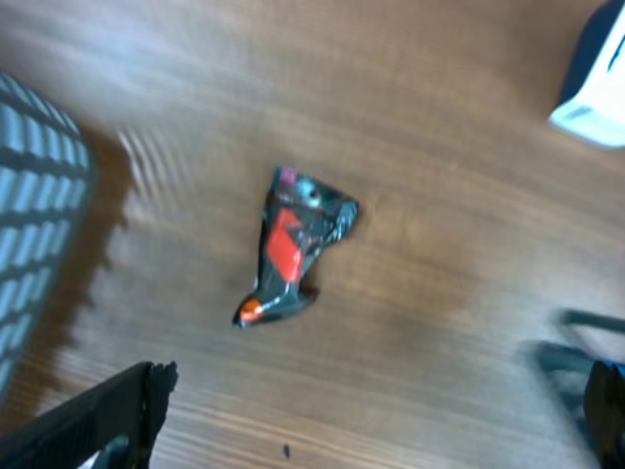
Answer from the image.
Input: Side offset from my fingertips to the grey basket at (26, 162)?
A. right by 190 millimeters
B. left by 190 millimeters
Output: B.
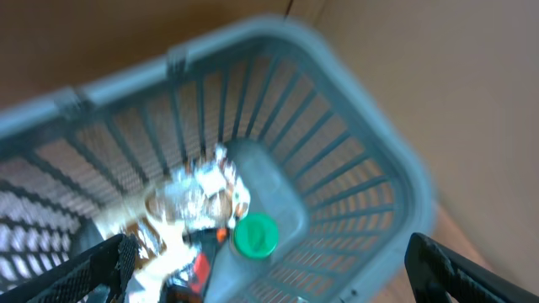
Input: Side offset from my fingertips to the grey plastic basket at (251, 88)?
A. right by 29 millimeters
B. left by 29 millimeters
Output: B.
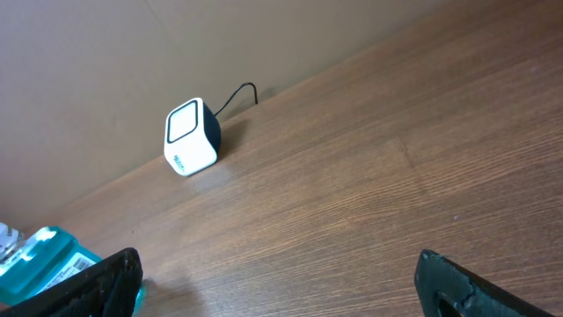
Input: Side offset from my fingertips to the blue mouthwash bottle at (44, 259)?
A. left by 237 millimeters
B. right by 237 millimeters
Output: A.
